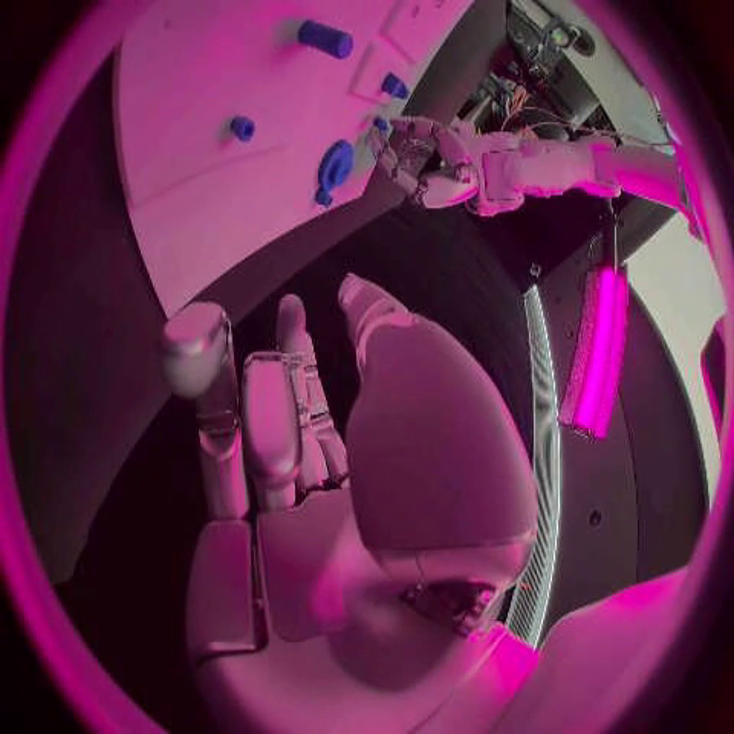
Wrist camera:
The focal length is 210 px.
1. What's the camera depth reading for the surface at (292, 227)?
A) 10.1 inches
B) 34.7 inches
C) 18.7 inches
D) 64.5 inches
A
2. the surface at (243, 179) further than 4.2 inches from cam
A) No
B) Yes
B
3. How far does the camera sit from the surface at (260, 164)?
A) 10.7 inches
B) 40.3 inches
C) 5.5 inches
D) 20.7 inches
C
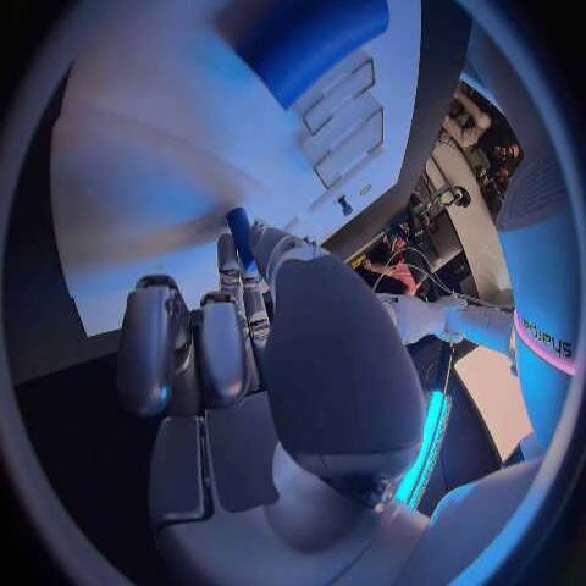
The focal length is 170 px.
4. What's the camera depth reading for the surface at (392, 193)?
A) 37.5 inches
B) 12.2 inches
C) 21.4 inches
B
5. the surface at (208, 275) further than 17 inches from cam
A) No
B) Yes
A
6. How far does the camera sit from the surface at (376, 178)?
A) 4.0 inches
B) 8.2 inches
B
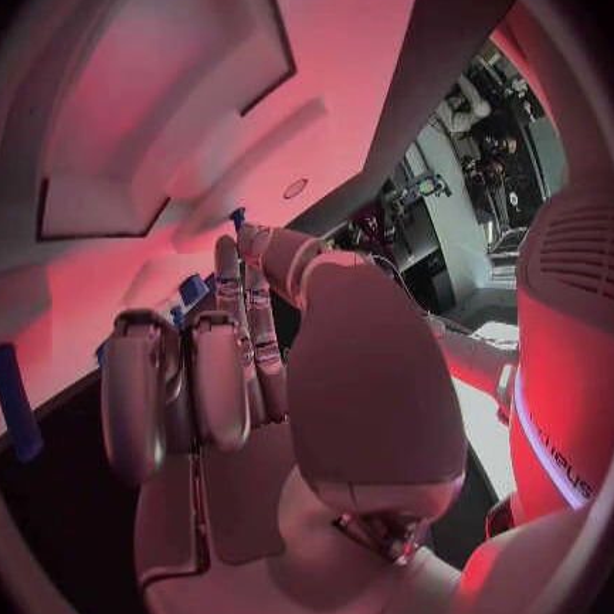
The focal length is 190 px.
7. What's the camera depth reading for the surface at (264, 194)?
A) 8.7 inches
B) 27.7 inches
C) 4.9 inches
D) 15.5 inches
C
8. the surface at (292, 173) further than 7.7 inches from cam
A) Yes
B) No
B
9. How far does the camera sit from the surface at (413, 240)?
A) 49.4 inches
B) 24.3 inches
A
